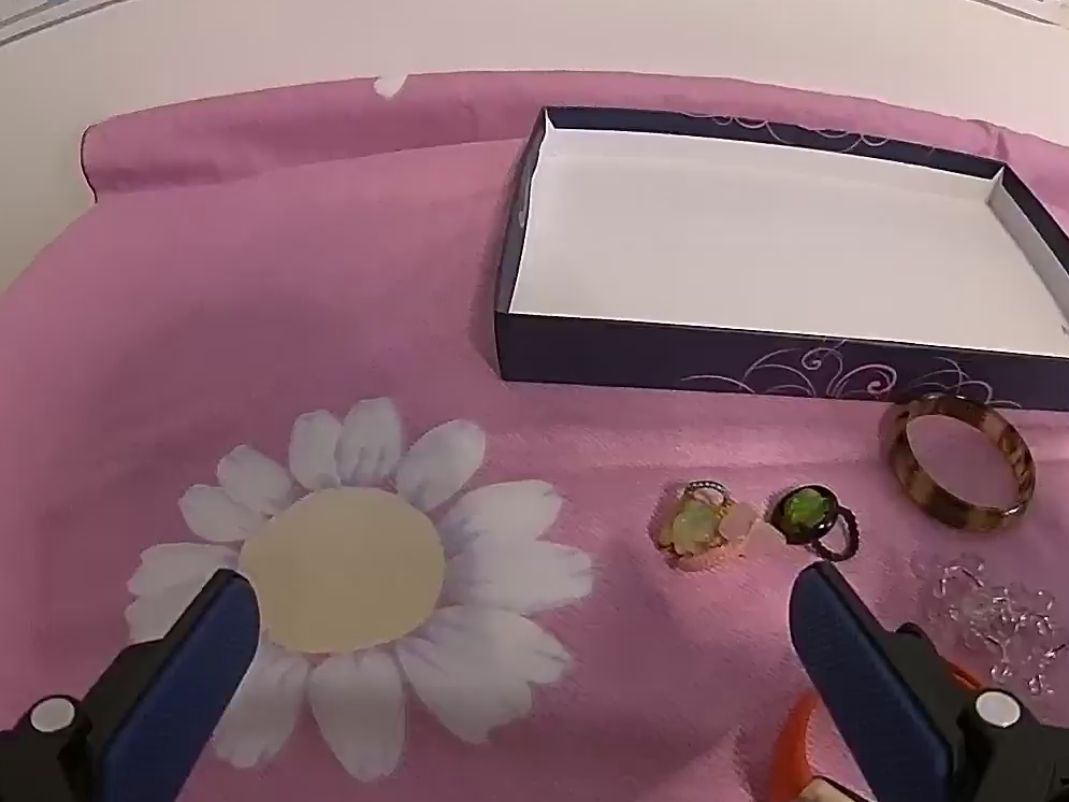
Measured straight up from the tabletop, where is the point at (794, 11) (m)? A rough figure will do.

approx. 0.09 m

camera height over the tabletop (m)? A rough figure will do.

approx. 0.16 m

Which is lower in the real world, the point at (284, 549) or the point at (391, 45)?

the point at (284, 549)

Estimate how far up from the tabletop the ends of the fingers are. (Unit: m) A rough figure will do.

approx. 0.05 m

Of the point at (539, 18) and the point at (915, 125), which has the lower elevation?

the point at (915, 125)

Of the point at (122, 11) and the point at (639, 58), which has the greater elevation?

the point at (122, 11)

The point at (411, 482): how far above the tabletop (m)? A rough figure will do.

approx. 0.00 m

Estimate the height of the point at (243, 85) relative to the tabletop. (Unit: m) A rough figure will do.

approx. 0.04 m

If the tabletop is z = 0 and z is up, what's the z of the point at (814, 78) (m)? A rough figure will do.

approx. 0.05 m

